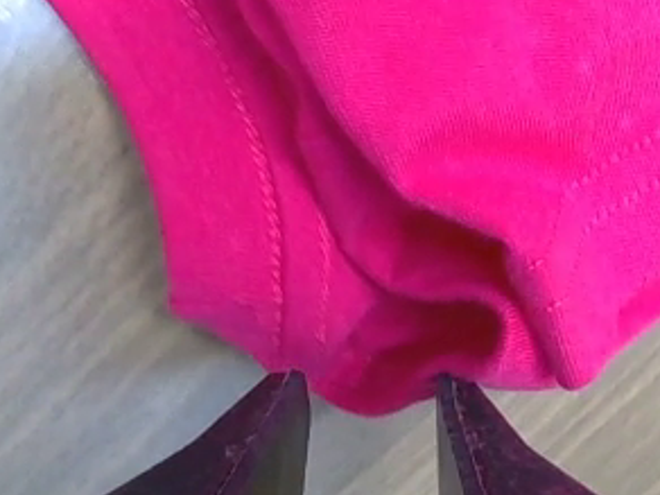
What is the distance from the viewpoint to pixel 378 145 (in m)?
0.132

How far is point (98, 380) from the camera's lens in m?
0.162

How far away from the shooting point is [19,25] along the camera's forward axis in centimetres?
14.2

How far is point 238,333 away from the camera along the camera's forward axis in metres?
0.157

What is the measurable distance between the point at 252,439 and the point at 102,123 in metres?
0.064

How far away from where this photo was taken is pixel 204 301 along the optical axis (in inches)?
6.07

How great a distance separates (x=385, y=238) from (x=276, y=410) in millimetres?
38

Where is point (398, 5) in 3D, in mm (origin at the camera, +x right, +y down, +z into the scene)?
(10, -35, 130)

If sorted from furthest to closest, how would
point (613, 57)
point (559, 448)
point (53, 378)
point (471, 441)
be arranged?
point (559, 448), point (53, 378), point (613, 57), point (471, 441)

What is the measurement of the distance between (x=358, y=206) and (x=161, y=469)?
60 mm

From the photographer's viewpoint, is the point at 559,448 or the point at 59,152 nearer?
the point at 59,152

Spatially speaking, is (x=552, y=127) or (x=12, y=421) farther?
(x=12, y=421)

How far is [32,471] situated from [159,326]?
37 millimetres

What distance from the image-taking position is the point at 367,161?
142 millimetres

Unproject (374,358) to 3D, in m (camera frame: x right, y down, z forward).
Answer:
(0.008, 0.020, 0.158)

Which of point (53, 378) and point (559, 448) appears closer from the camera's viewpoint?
point (53, 378)

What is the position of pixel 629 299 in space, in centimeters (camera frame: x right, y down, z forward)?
(5.2, 0.9, 15.0)

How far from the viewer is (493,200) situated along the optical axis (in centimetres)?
13.5

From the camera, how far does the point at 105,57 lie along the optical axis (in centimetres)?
14.3

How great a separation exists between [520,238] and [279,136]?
0.042 m

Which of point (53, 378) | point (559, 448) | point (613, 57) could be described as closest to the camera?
point (613, 57)

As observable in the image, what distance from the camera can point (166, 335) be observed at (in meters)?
0.162
